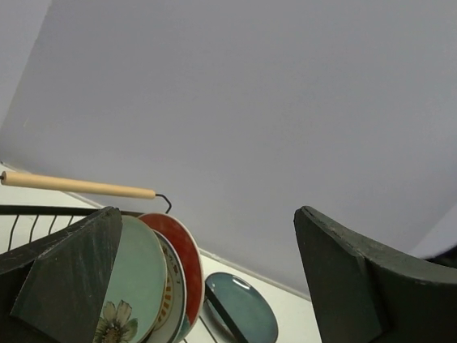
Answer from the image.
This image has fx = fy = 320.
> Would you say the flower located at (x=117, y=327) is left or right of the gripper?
left
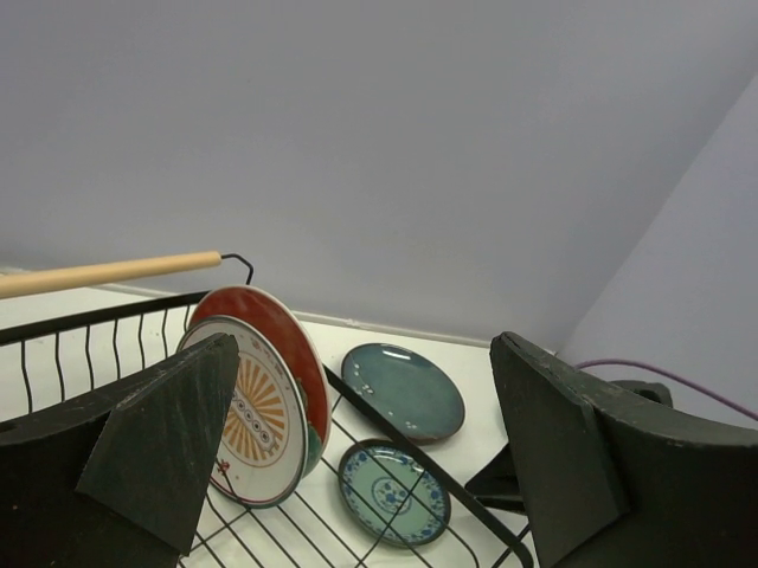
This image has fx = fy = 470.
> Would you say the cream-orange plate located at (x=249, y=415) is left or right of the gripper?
left
